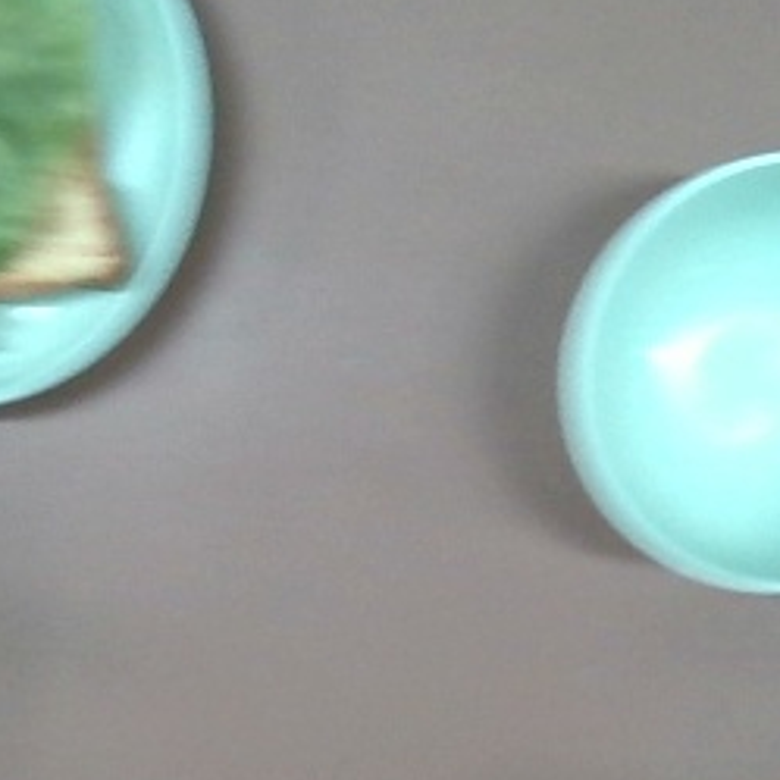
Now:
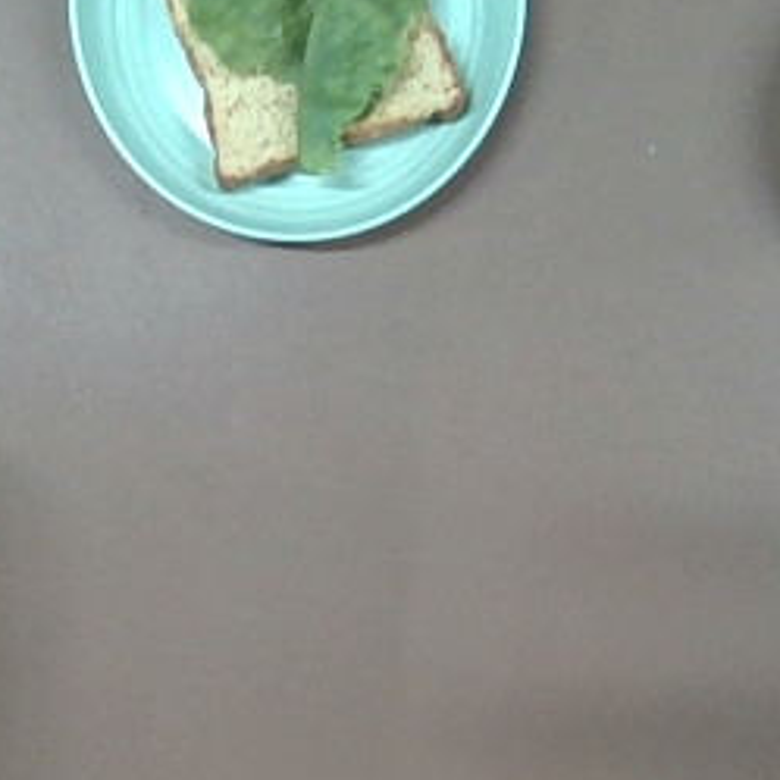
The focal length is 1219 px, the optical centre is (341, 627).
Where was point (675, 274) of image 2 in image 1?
[366, 514]
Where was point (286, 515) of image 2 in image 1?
out of view
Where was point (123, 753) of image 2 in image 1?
out of view
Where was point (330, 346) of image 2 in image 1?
out of view
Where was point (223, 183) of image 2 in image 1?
out of view
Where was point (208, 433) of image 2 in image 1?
out of view
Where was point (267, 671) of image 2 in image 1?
out of view
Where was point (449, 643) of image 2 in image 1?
out of view
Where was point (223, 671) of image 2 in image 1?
out of view
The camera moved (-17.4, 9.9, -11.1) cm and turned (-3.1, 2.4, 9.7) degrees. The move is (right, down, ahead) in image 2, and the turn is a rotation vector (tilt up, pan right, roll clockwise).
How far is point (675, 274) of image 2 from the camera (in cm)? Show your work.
In image 1: (366, 514)
Lens distortion: small
Corrected for the turn = (366, 514) rotated by (3.1, -2.4, -9.7) degrees = (290, 449)
Parallax in x = 290 - 675 = -385 px
Pixels from centre = 290 - 341 = -51 px
Depth = (focal length * move right - pixels from centre * move ahead) / parallax = (1219 * (-17.4) - (-51) * (-11.1)) / (-385) = (-21210.6 - 566.1) / (-385) = -21776.7 / (-385) = 56.6 cm
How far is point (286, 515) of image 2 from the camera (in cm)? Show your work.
In image 1: out of view, so can't triangulate
Depth by eye ≈ 59.7 cm
